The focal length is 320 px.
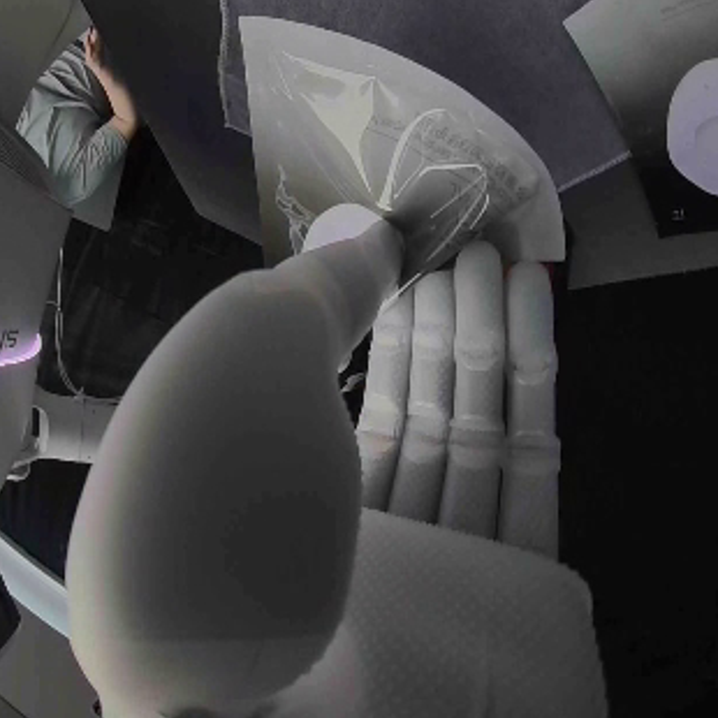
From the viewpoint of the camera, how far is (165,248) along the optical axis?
128.9 centimetres

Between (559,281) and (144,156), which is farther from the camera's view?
(144,156)

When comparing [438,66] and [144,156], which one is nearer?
[438,66]

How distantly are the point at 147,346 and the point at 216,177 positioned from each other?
1136 mm

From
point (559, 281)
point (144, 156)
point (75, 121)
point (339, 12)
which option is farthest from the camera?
point (144, 156)

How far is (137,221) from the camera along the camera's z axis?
1213mm

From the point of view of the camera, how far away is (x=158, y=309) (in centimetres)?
130.2

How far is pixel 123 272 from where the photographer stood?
47.50 inches

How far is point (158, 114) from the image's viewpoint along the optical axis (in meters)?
0.335

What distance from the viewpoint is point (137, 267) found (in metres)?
1.234

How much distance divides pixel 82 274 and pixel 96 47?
0.918 meters

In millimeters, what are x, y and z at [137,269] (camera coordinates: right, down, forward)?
(-1053, -346, 1237)

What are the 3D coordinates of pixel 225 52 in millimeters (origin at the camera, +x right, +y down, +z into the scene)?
(-105, -207, 197)

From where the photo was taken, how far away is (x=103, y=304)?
1.173 meters

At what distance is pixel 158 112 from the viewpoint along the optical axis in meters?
0.330

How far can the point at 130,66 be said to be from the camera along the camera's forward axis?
244 mm

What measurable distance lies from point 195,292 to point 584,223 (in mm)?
1523

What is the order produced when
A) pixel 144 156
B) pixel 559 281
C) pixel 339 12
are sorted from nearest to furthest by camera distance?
pixel 339 12 → pixel 559 281 → pixel 144 156

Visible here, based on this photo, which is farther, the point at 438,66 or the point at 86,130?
the point at 86,130

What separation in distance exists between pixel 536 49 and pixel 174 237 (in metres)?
1.574

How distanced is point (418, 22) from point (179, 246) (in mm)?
1507

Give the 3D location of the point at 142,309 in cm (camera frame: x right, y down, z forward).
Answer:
(-103.3, -19.2, 126.4)

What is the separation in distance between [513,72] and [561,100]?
3.5 cm
